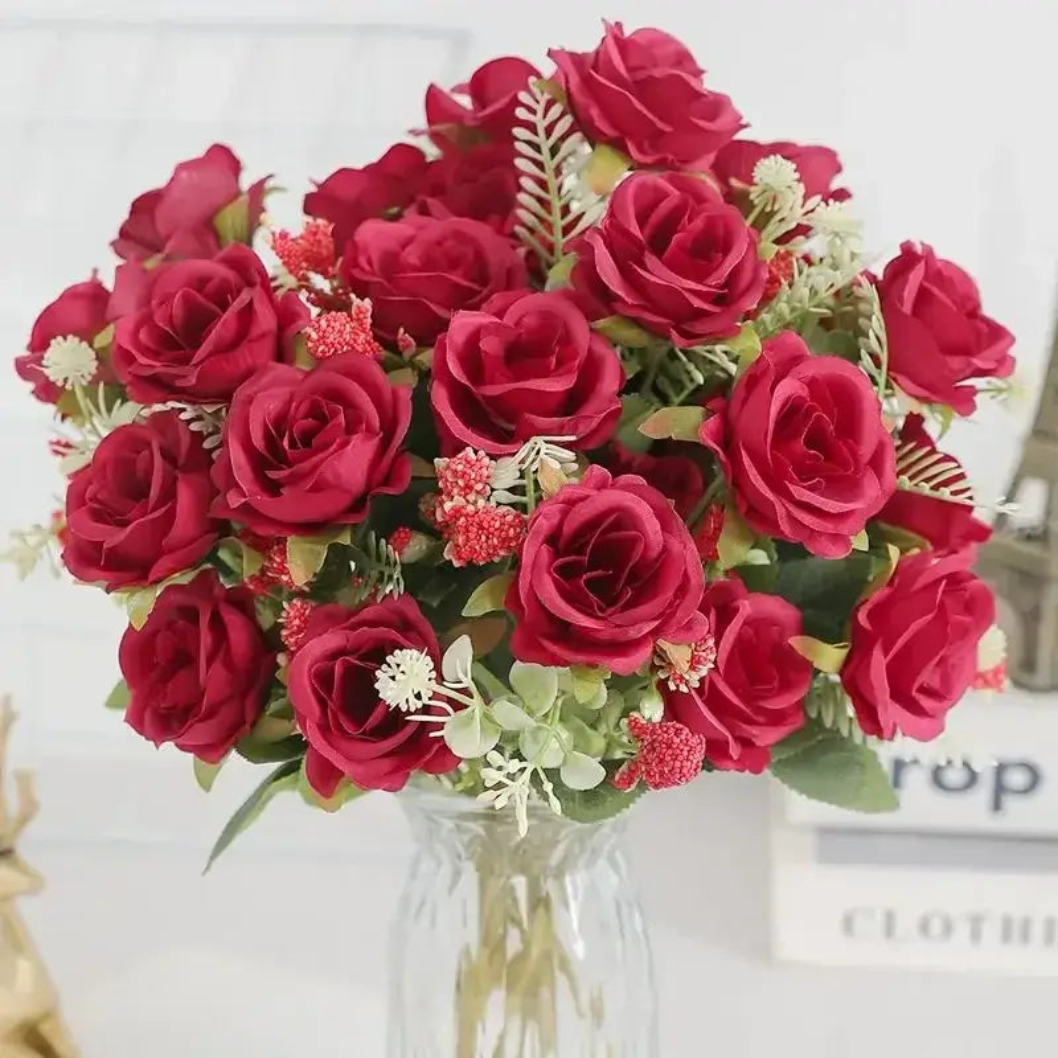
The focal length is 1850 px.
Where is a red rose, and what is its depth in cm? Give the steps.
Location: (804, 447)
Edge pixels: (765, 344), (844, 553)
Size in pixels = √((844 - 765)² + (553 - 344)²) = 223 px
Physical size ≈ 6.7 cm
Distance = focal length × physical size / size in pixels = 1850 × 6.7 / 223 = 55.6 cm
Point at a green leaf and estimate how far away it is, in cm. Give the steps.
Location: (837, 774)
Edge pixels: (773, 759), (895, 792)
Size in pixels = √((895 - 773)² + (792 - 759)²) = 126 px
Physical size ≈ 4.5 cm
Distance = focal length × physical size / size in pixels = 1850 × 4.5 / 126 = 66.1 cm
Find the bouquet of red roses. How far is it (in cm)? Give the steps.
Location: (529, 454)
Edge pixels: (61, 446), (958, 470)
Size in pixels = √((958 - 61)² + (470 - 446)²) = 897 px
Physical size ≈ 28.8 cm
Distance = focal length × physical size / size in pixels = 1850 × 28.8 / 897 = 59.4 cm
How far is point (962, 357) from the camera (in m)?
0.612
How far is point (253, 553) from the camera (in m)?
0.589
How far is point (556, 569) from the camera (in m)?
0.539
